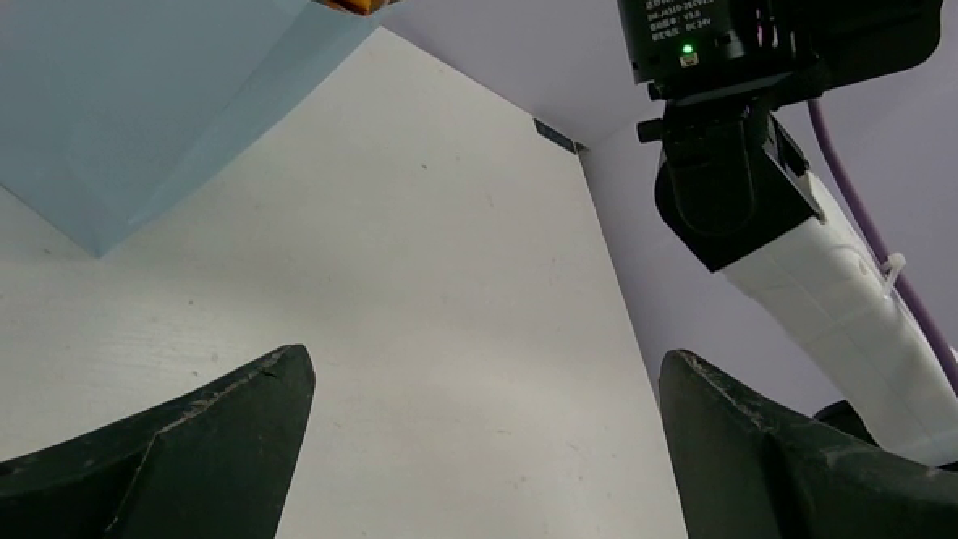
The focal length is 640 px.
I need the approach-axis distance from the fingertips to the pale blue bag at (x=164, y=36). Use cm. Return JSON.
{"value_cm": 21.7}
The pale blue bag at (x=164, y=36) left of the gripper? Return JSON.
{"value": true}
